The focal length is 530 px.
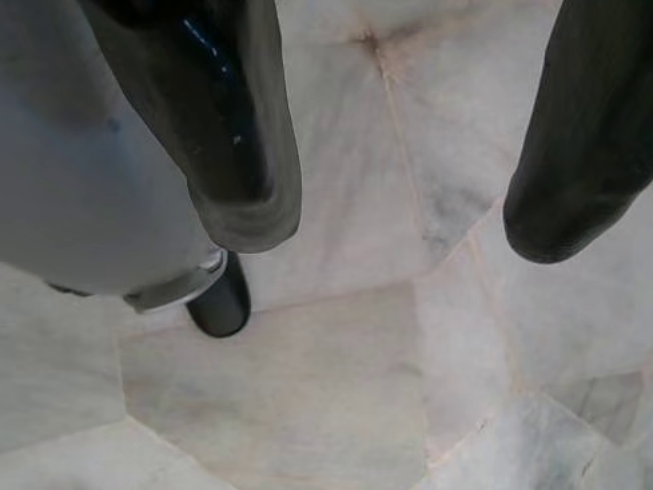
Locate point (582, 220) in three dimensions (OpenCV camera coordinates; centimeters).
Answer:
(4.1, -0.4, 8.2)

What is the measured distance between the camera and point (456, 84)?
0.67m

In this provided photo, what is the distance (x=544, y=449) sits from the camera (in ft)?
2.02

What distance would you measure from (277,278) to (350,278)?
0.278ft

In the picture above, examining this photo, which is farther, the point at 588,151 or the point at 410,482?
the point at 410,482

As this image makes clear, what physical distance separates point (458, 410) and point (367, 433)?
0.11m

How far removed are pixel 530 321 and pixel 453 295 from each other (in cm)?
10.5

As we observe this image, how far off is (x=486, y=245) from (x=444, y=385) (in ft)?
0.58

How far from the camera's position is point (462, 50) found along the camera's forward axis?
672 mm

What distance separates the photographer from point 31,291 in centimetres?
57.2

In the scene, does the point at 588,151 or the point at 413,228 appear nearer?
the point at 588,151

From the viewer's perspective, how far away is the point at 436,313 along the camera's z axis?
0.62 meters

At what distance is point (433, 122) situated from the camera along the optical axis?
0.65 meters

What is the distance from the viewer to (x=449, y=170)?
647 millimetres

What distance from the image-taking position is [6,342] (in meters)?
0.56

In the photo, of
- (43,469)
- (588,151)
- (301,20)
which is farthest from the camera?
(301,20)

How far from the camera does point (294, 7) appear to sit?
2.131 feet

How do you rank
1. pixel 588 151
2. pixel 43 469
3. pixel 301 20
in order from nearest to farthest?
pixel 588 151 → pixel 43 469 → pixel 301 20

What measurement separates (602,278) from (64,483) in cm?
66.4

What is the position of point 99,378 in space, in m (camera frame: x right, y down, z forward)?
(-0.238, 0.141, 0.568)

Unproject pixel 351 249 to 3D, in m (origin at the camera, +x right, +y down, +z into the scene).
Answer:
(0.030, 0.005, 0.620)

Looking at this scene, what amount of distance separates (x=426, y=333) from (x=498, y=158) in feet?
0.79

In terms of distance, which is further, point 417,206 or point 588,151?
point 417,206
